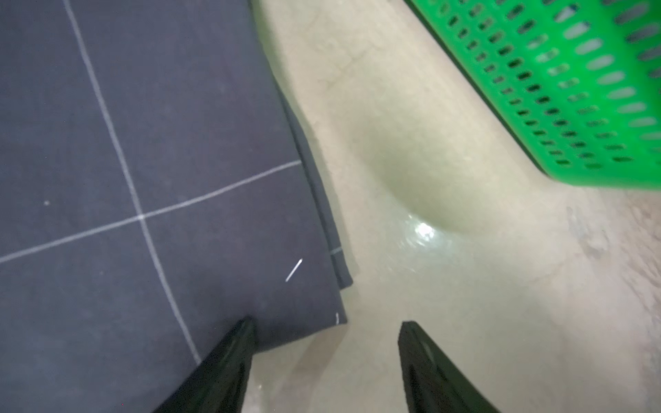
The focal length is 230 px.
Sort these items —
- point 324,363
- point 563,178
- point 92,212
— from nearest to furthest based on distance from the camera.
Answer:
point 92,212
point 324,363
point 563,178

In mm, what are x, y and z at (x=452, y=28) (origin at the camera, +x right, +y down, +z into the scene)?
(66, -86, 121)

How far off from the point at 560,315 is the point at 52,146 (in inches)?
10.78

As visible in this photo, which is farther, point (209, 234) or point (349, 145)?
point (349, 145)

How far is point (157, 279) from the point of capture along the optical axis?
8.8 cm

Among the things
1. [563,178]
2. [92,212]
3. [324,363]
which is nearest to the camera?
[92,212]

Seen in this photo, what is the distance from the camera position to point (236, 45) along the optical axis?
97 millimetres

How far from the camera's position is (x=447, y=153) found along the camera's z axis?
138mm

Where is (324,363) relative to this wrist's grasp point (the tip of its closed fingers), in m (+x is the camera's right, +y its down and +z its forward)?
(-0.001, 0.021, 0.017)

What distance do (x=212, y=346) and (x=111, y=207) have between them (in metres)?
0.062

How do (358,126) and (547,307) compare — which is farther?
(547,307)

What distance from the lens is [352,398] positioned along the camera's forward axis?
11.5cm

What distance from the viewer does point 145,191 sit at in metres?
0.087

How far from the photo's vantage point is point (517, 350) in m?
0.142

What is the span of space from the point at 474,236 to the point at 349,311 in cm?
8.7

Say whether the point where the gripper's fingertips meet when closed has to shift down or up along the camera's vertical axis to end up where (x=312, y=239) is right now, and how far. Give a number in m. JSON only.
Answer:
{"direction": "up", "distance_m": 0.036}

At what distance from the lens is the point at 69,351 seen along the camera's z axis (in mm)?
79

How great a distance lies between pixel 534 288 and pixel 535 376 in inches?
1.97

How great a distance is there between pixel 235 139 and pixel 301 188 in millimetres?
33

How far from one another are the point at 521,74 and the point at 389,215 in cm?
9.1

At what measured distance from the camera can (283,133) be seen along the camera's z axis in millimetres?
102

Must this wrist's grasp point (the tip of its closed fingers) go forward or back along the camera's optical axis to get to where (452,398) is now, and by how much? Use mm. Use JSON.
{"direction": "back", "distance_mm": 35}

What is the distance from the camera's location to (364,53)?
128 millimetres

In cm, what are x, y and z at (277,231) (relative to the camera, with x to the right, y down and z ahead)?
(-2.1, 1.1, 10.1)

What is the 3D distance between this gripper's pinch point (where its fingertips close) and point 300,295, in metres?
0.019

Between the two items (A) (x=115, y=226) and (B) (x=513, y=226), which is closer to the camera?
(A) (x=115, y=226)

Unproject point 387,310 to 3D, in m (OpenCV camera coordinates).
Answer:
(0.032, 0.052, 0.122)
